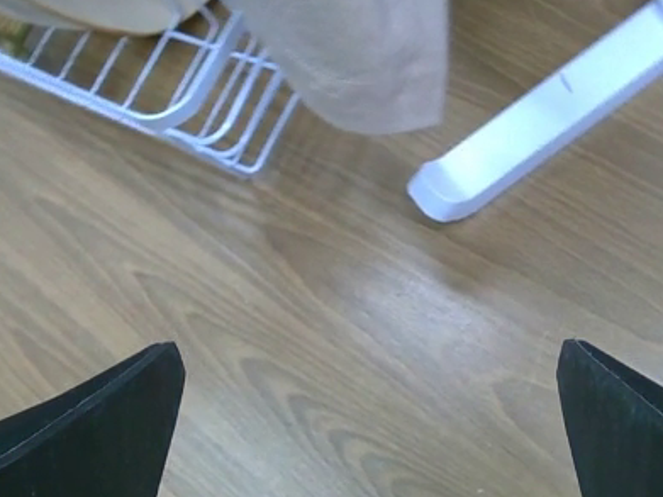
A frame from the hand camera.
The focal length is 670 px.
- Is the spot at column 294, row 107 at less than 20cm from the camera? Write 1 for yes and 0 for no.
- 0
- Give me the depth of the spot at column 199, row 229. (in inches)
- Roughly 15.9in from the viewpoint.
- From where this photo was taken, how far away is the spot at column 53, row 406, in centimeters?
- About 10.9cm.
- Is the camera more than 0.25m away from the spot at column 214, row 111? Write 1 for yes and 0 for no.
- 1
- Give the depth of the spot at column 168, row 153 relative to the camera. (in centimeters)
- Depth: 42.7cm.
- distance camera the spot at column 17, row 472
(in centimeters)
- The spot at column 17, row 472 sits about 8.8cm away.
